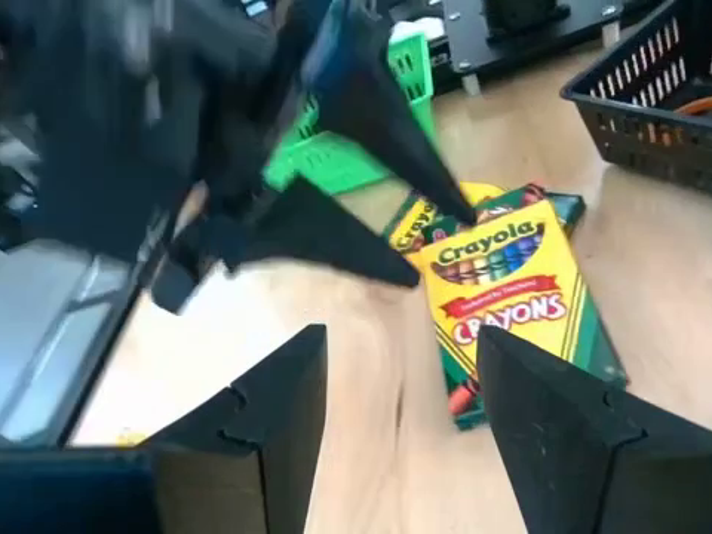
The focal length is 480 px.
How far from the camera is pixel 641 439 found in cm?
6.0

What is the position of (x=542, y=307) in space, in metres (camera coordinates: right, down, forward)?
(0.083, 0.018, 0.213)

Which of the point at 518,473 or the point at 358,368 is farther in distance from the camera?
the point at 358,368

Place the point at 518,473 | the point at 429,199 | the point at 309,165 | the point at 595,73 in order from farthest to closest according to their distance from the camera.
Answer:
1. the point at 309,165
2. the point at 595,73
3. the point at 429,199
4. the point at 518,473

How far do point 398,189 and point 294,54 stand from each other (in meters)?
0.199

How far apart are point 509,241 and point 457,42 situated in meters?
0.251

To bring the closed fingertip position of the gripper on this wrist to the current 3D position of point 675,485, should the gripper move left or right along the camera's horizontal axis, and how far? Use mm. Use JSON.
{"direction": "right", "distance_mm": 21}

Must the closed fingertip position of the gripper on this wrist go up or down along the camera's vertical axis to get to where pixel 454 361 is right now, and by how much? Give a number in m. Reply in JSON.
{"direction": "down", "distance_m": 0.025}

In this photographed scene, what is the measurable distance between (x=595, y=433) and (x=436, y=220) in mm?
231

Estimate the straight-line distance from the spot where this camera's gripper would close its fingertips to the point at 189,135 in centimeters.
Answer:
7.9

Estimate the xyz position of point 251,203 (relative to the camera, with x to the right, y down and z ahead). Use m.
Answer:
(-0.041, -0.025, 0.190)

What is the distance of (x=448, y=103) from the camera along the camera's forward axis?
0.401 meters

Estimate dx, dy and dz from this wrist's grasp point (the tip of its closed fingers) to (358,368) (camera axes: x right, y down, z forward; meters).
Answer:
(-0.011, 0.036, 0.147)

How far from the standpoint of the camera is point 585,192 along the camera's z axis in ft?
0.892

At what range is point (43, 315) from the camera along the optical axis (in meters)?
2.294

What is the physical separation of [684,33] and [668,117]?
0.109 metres

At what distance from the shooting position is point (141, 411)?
1.005 feet

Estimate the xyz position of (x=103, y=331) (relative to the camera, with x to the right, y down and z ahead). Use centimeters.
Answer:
(-20.2, 5.2, 38.7)

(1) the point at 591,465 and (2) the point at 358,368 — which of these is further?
(2) the point at 358,368

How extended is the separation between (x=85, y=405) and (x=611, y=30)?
1.523 ft

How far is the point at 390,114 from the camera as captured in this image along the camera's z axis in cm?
16.6

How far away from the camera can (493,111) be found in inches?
14.36

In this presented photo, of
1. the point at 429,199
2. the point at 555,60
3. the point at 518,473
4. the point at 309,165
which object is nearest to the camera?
the point at 518,473

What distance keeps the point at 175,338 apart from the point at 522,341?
0.298 m

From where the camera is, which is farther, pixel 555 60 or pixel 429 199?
pixel 555 60

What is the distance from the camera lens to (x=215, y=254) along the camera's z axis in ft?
0.635

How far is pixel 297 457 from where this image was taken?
7.6cm
